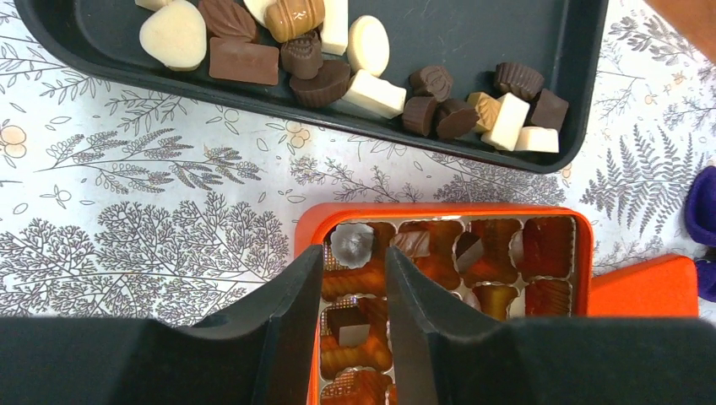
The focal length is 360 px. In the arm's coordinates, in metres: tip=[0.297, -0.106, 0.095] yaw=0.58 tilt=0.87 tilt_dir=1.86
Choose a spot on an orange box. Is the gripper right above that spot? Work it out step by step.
Orange box: pixel (440, 210)
Going straight down, the gripper lands at: (311, 228)
Error right in the picture ≈ 0.059 m
Error up in the picture ≈ 0.014 m
Picture right, in the arm's axes = (cos(yaw), sin(yaw)) = (cos(0.58), sin(0.58)) = (0.836, 0.548)
Picture up, in the arm's axes = (-sin(yaw), cos(yaw)) = (-0.548, 0.836)
Move = error right × picture right + error up × picture up = 0.059 × (0.836, 0.548) + 0.014 × (-0.548, 0.836) = (0.042, 0.044) m
Goal = tip + move = (0.297, -0.106) + (0.042, 0.044) = (0.339, -0.062) m
Distance to move = √(0.042² + 0.044²) = 0.061 m
Lined up (within 0.02 m)? 0.061 ≥ 0.02, so no
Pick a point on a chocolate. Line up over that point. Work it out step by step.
Chocolate: pixel (369, 94)
Going straight down, the gripper lands at: (311, 228)
Error right in the picture ≈ 0.030 m
Error up in the picture ≈ 0.082 m
Picture right, in the arm's axes = (cos(yaw), sin(yaw)) = (cos(0.58), sin(0.58)) = (0.836, 0.548)
Picture up, in the arm's axes = (-sin(yaw), cos(yaw)) = (-0.548, 0.836)
Move = error right × picture right + error up × picture up = 0.030 × (0.836, 0.548) + 0.082 × (-0.548, 0.836) = (-0.020, 0.085) m
Goal = tip + move = (0.297, -0.106) + (-0.020, 0.085) = (0.277, -0.021) m
Distance to move = √((-0.020)² + 0.085²) = 0.087 m
Lined up to begin with (within 0.02 m)? 0.087 ≥ 0.02, so no
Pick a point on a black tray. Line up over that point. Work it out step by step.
Black tray: pixel (473, 35)
Going straight down, the gripper lands at: (311, 228)
Error right in the picture ≈ 0.116 m
Error up in the picture ≈ 0.135 m
Picture right, in the arm's axes = (cos(yaw), sin(yaw)) = (cos(0.58), sin(0.58)) = (0.836, 0.548)
Picture up, in the arm's axes = (-sin(yaw), cos(yaw)) = (-0.548, 0.836)
Move = error right × picture right + error up × picture up = 0.116 × (0.836, 0.548) + 0.135 × (-0.548, 0.836) = (0.023, 0.176) m
Goal = tip + move = (0.297, -0.106) + (0.023, 0.176) = (0.320, 0.070) m
Distance to move = √(0.023² + 0.176²) = 0.177 m
Lined up to begin with (within 0.02 m)? 0.177 ≥ 0.02, so no
